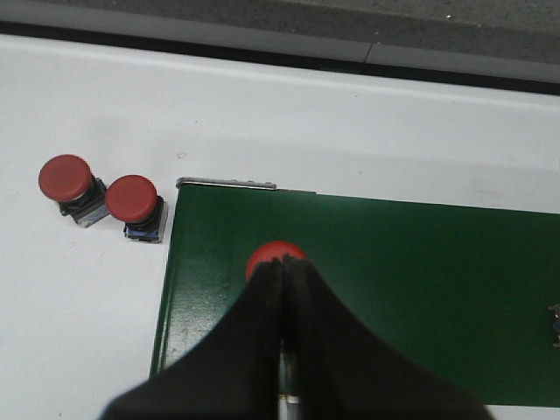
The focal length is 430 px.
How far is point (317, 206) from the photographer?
1.121 ft

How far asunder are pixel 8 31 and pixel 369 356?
517 millimetres

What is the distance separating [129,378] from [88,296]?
0.076 meters

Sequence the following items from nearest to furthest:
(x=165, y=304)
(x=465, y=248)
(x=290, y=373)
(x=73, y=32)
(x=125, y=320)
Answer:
1. (x=290, y=373)
2. (x=165, y=304)
3. (x=465, y=248)
4. (x=125, y=320)
5. (x=73, y=32)

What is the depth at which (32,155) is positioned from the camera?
1.331 feet

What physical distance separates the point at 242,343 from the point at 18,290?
363 mm

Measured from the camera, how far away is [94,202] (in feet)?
1.182

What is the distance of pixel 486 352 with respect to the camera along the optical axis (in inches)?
12.31

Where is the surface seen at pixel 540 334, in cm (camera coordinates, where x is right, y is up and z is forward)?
(19.2, -10.7, 32.0)

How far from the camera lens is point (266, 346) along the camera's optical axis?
0.251 feet

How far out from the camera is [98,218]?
0.385 metres

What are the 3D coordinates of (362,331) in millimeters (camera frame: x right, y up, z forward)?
(15, -26, 79)

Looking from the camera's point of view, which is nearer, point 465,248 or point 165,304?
point 165,304

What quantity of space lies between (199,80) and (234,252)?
0.212m

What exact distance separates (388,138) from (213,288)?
0.242 m

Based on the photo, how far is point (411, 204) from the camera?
349mm

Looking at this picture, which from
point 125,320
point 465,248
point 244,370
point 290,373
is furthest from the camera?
point 125,320

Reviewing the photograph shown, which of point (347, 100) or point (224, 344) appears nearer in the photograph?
point (224, 344)

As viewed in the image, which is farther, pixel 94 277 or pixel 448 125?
pixel 448 125

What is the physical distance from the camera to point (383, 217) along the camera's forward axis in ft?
1.127

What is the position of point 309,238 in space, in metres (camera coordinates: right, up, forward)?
(0.022, -0.037, 0.333)

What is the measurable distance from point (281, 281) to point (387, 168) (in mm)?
345

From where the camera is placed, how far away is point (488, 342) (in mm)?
315
